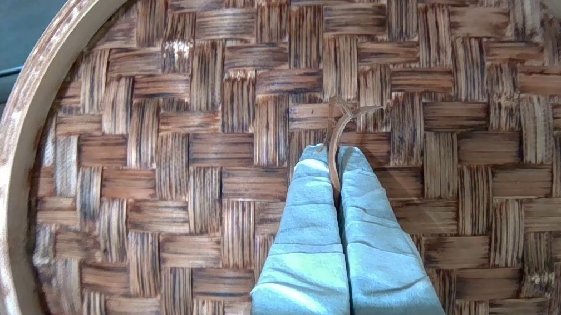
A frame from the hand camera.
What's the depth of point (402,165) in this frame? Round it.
Approx. 16cm.
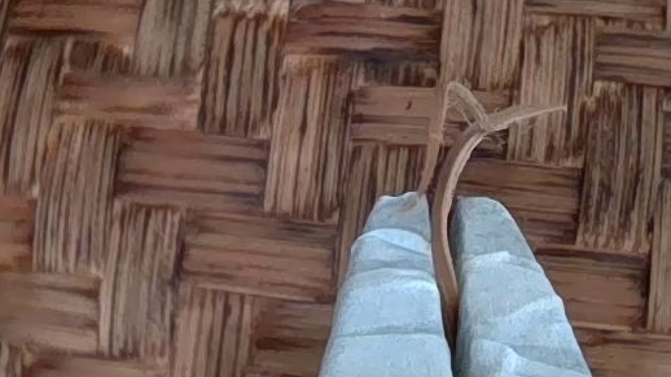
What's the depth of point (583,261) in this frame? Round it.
Approx. 16cm.
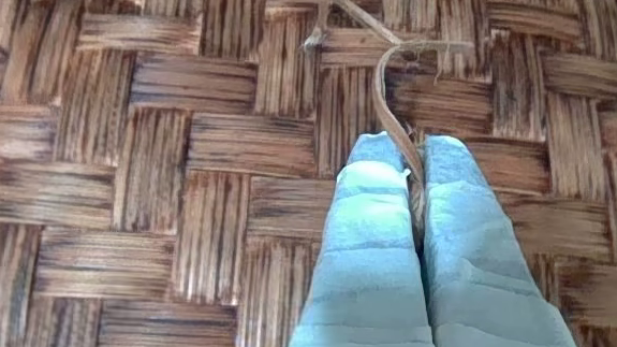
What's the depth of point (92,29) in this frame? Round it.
Approx. 17cm.
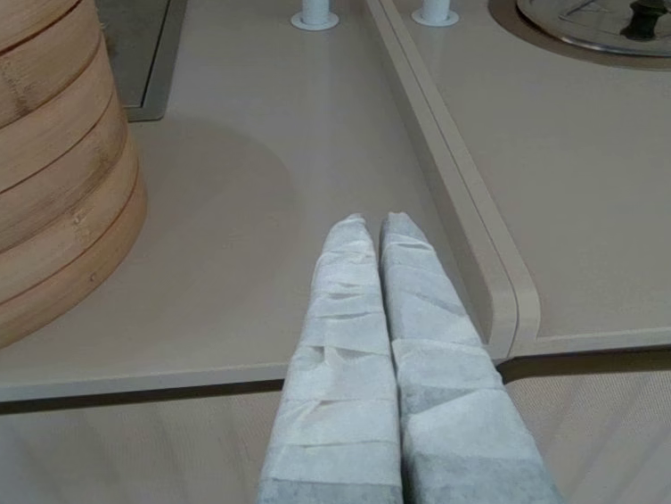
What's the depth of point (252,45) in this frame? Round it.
Approx. 63cm.
